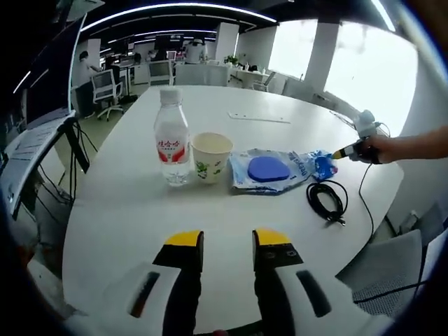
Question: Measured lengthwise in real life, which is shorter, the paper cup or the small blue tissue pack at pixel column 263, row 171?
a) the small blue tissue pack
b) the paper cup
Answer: b) the paper cup

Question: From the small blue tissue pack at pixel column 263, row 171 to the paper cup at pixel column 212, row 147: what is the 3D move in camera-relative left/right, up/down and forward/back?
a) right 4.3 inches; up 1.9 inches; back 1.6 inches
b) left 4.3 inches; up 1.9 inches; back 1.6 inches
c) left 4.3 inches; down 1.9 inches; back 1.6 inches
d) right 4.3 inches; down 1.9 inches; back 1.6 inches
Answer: b) left 4.3 inches; up 1.9 inches; back 1.6 inches

